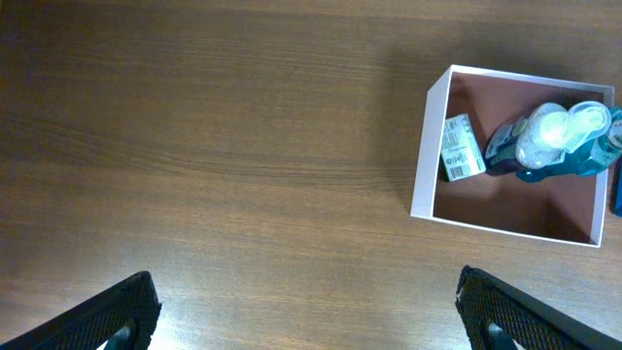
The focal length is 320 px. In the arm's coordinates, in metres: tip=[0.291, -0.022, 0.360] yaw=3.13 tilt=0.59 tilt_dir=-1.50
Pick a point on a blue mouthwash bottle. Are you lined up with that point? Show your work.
Blue mouthwash bottle: at (597, 155)
Where the gripper would land: (325, 231)
Error right in the picture ≈ 0.280 m
Error up in the picture ≈ 0.085 m
Picture right, in the arm's axes = (cos(yaw), sin(yaw)) = (cos(3.13), sin(3.13)) = (-1.000, 0.012)
Picture up, in the arm's axes = (-sin(yaw), cos(yaw)) = (-0.012, -1.000)
Move = error right · picture right + error up · picture up = 0.280 · (-1.000, 0.012) + 0.085 · (-0.012, -1.000) = (-0.281, -0.082) m
Goal = tip + move = (0.291, -0.022) + (-0.281, -0.082) = (0.010, -0.104) m
Length of the move = √((-0.281)² + (-0.082)²) = 0.293 m
Lined up (within 0.02 m)? 0.293 ≥ 0.02, so no
